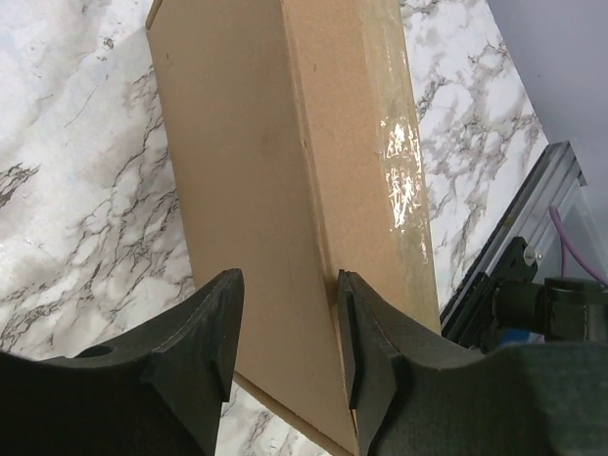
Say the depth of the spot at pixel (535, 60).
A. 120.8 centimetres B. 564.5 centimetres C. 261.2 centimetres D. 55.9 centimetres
D
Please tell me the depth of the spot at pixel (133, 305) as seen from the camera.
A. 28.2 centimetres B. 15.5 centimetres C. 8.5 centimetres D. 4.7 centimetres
A
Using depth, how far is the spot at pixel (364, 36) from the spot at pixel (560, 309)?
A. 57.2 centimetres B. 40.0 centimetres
B
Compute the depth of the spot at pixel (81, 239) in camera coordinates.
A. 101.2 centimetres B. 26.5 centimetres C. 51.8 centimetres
B
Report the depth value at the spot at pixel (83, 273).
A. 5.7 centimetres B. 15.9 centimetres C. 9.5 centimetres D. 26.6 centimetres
D
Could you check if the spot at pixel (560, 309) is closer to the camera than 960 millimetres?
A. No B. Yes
B
